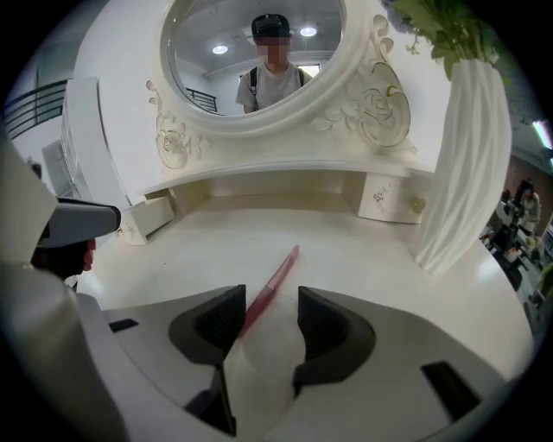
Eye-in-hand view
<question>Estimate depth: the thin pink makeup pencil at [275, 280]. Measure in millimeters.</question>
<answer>119 mm</answer>
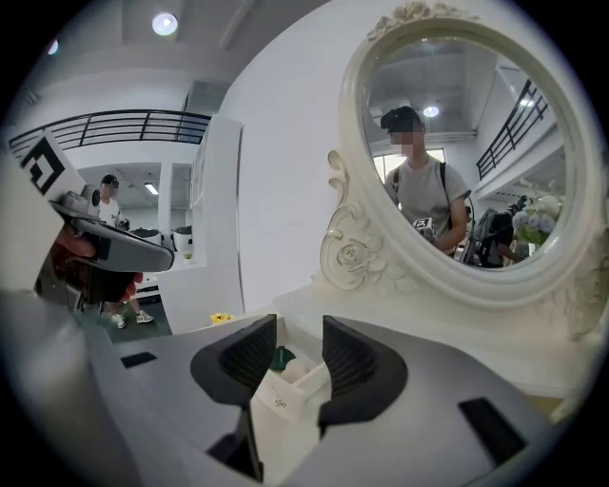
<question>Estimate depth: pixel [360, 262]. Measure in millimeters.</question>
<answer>265 mm</answer>
